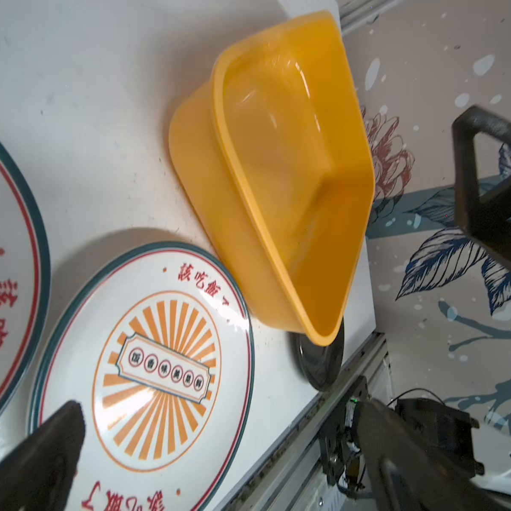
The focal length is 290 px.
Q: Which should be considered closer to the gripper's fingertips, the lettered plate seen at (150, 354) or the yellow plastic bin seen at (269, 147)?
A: the lettered plate
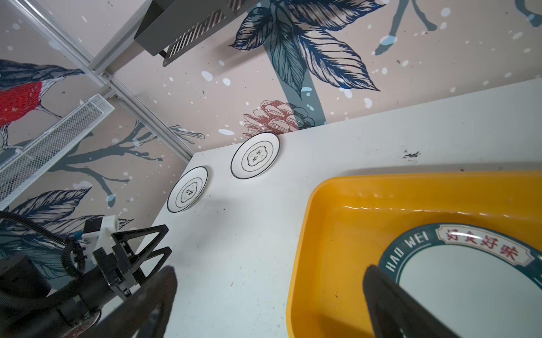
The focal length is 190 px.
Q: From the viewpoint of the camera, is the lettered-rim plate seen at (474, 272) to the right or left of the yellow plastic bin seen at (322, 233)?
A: right
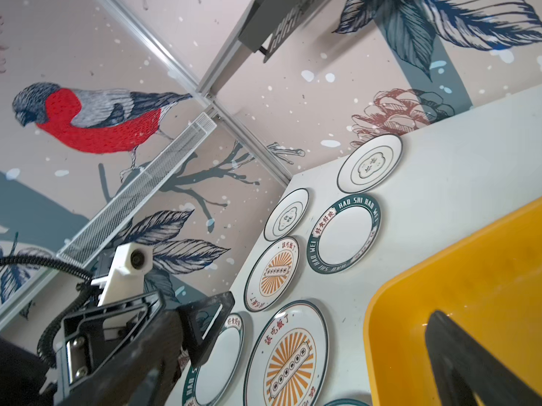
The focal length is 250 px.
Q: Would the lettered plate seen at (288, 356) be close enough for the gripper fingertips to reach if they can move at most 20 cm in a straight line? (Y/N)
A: N
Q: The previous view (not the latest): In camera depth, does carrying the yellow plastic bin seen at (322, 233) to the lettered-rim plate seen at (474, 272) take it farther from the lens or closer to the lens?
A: closer
